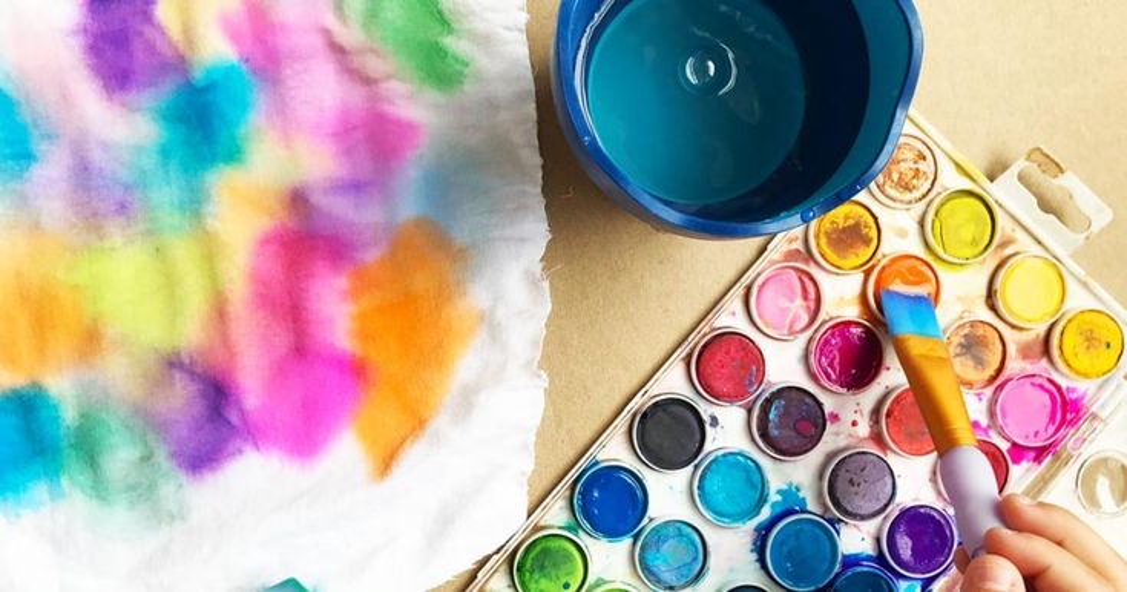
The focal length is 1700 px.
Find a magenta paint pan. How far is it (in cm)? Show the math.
Position in the image: (845, 355)
Edges: (811, 374), (879, 336)
Apparent size = √((879 - 811)² + (374 - 336)²) = 78 px
Real size ≈ 2.4 cm
Distance = focal length · real size / apparent size = 1700 · 2.4 / 78 = 52.3 cm
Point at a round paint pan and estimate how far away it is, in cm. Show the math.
Position in the image: (727, 367)
Edges: (716, 330), (738, 404)
Apparent size = √((738 - 716)² + (404 - 330)²) = 77 px
Real size ≈ 2.4 cm
Distance = focal length · real size / apparent size = 1700 · 2.4 / 77 = 53.0 cm
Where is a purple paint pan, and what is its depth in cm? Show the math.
Position in the image: (919, 540)
Edges: (880, 542), (957, 539)
Apparent size = √((957 - 880)² + (542 - 539)²) = 77 px
Real size ≈ 2.4 cm
Distance = focal length · real size / apparent size = 1700 · 2.4 / 77 = 53.0 cm
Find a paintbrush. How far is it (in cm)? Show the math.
Position in the image: (942, 414)
Edges: (899, 289), (982, 549)
Apparent size = √((982 - 899)² + (549 - 289)²) = 273 px
Real size ≈ 8.2 cm
Distance = focal length · real size / apparent size = 1700 · 8.2 / 273 = 51.1 cm
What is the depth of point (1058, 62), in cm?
55.5
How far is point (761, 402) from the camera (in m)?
0.52
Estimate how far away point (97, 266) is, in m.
0.50
